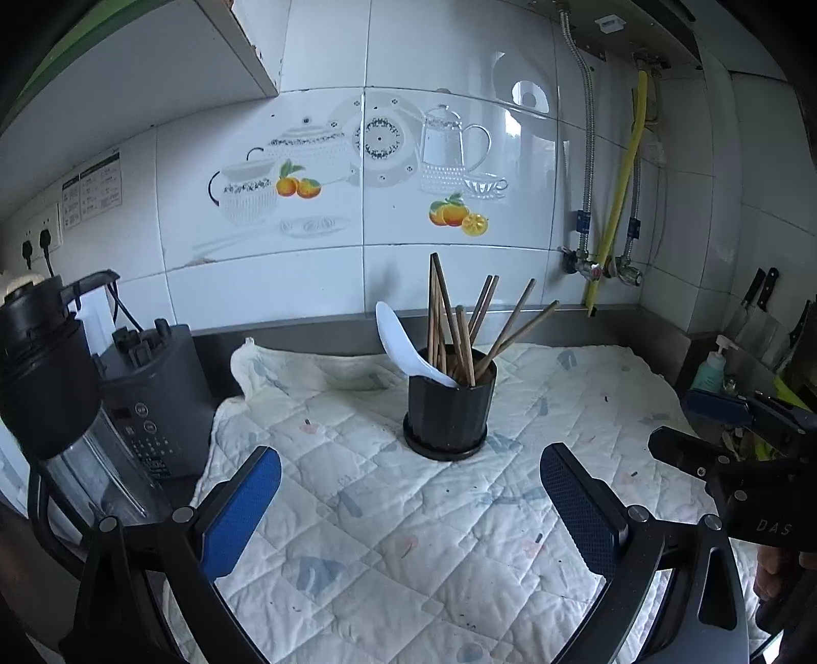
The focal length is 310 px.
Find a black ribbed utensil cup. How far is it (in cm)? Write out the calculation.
Pixel: (447, 420)
Edges: (408, 403), (488, 414)
Size in the image = sqrt((488 - 408)**2 + (414 - 403)**2) = 81 px
True size ~ 9.5 cm
Depth = focal length * true size / size in the image = 310 * 9.5 / 81 = 36.4 cm
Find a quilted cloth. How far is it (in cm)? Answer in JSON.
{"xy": [381, 552], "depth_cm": 25.7}
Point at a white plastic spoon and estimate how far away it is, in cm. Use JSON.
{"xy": [398, 347], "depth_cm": 30.1}
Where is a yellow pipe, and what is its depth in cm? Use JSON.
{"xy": [608, 238], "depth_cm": 48.2}
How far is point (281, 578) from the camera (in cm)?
21.8
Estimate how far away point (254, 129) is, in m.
0.313
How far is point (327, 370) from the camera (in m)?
0.475
